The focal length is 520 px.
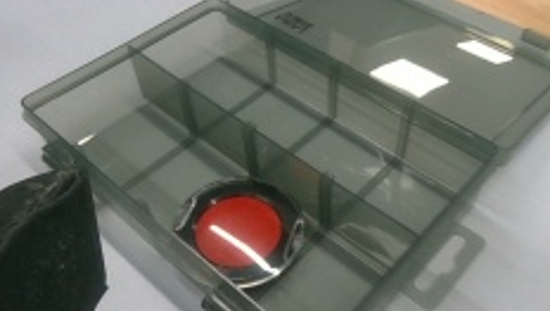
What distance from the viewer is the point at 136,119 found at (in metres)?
0.312

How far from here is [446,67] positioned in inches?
12.98

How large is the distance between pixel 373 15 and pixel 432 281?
211 mm

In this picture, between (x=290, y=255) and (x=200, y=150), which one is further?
(x=200, y=150)

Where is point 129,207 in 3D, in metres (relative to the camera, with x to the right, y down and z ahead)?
(-0.062, 0.023, 0.226)

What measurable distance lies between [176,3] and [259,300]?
25.8 centimetres

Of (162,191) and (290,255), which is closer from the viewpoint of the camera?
(290,255)

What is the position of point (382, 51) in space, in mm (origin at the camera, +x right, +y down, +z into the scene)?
(73, -69, 344)

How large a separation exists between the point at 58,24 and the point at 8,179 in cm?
14.5

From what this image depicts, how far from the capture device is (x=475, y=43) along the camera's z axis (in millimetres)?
345

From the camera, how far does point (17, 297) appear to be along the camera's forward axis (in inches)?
2.61

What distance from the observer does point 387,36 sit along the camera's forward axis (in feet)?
1.163

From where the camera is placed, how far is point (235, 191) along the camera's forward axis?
0.862 ft

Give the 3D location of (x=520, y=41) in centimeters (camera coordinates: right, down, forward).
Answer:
(16.6, -7.7, 34.0)

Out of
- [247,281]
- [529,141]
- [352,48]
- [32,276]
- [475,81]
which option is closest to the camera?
[32,276]

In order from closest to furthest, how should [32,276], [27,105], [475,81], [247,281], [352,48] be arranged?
[32,276] → [247,281] → [27,105] → [475,81] → [352,48]

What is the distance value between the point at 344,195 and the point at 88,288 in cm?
15.7

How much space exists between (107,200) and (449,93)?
0.674ft

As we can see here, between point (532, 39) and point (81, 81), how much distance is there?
28.1cm

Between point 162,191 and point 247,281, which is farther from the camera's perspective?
point 162,191

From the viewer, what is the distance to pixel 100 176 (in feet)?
0.773

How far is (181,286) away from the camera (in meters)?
0.236

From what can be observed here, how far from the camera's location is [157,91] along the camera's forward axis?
301 millimetres
